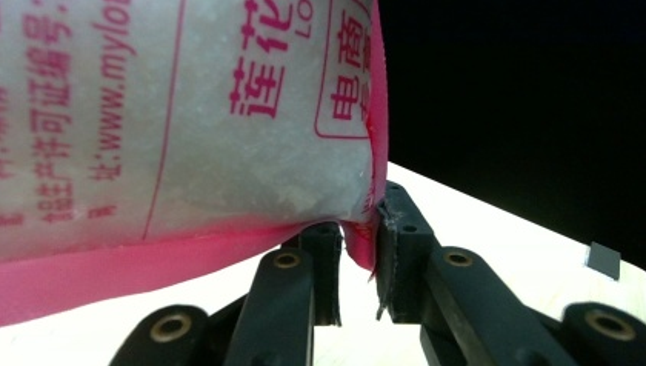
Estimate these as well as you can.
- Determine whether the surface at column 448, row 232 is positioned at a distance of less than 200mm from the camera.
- No.
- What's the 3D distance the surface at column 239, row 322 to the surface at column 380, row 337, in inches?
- 5.6in.
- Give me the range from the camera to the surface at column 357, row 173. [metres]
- 0.080m.
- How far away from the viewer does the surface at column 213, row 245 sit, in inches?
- 2.9in.
